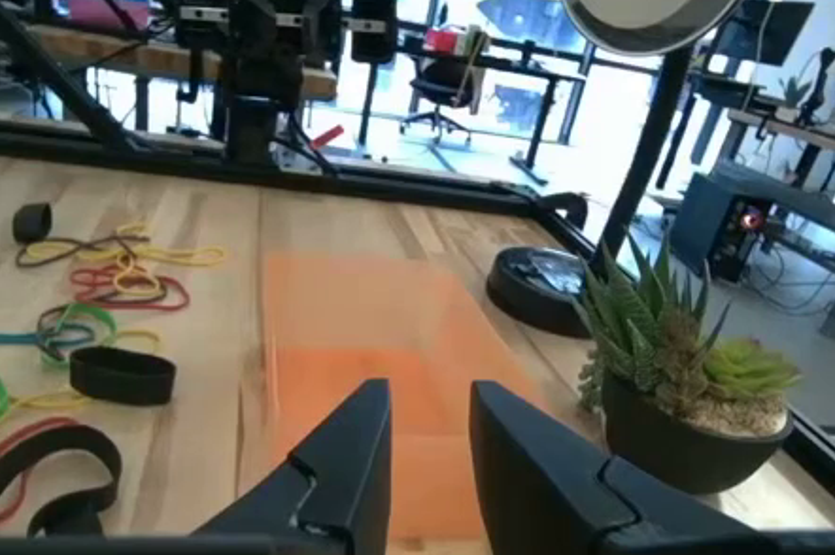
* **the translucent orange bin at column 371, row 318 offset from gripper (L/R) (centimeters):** left 2.1
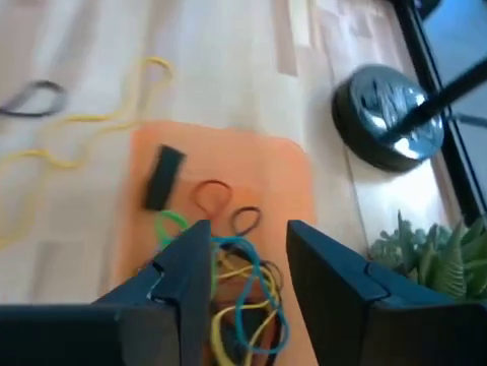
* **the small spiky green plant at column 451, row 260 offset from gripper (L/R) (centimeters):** right 12.4
